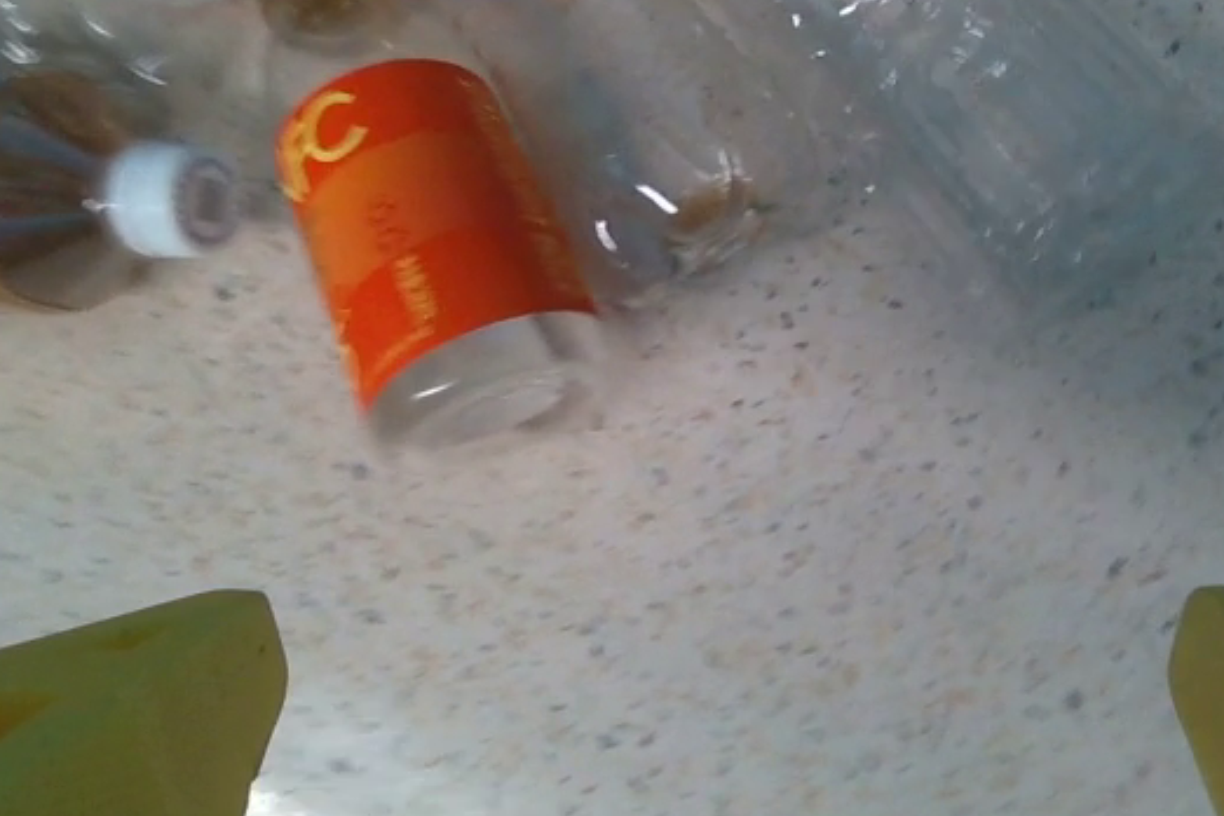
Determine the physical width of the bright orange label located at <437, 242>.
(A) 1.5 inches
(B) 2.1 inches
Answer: (B)
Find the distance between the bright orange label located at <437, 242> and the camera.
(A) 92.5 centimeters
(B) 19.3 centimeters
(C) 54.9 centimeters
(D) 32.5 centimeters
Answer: (B)
